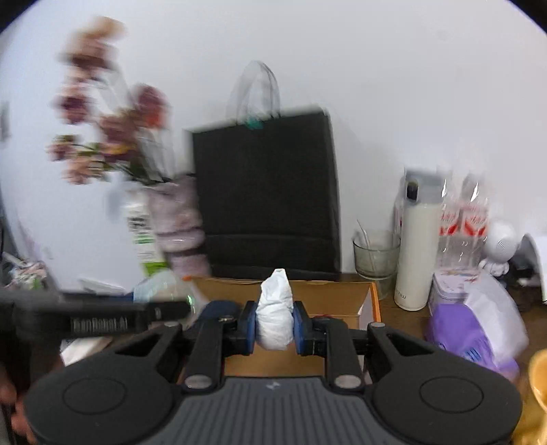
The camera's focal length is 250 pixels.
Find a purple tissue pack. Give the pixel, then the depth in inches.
468,329, 9in
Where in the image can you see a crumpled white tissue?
275,317
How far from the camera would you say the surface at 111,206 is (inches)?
28in
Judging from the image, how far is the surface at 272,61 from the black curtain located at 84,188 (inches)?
not in view
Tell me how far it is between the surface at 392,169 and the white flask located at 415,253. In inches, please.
7in
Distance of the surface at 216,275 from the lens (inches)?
20in
